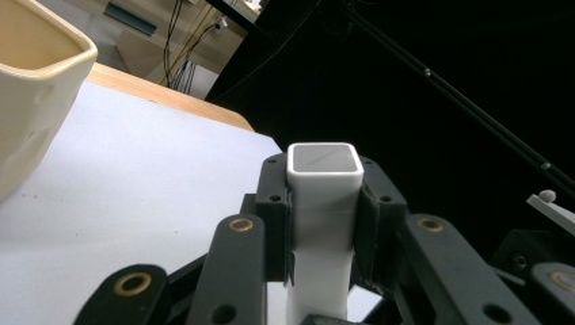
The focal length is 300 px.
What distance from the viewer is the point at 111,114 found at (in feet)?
1.080

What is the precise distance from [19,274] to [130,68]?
184.9 centimetres

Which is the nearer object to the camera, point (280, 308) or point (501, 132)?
point (280, 308)

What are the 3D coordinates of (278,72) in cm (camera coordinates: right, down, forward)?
(-4.7, -46.3, 151.1)

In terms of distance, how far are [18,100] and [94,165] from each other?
0.146m

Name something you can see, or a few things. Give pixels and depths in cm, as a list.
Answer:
- white square-section plastic tube (324, 203): 9.0 cm

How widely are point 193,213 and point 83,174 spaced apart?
103 mm

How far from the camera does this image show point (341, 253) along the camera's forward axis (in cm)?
9.7

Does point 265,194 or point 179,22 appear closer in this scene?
point 265,194

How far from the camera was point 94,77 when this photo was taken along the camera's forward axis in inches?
15.32

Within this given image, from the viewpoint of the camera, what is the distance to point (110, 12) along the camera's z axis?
4.058 ft

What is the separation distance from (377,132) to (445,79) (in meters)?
0.327

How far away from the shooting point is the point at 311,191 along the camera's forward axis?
0.088 m

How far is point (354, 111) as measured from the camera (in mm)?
1366

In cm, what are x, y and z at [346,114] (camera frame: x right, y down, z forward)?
(27.7, -22.8, 139.1)

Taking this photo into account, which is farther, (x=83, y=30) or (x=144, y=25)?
(x=83, y=30)

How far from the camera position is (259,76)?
4.801ft

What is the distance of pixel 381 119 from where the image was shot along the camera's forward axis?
1280mm
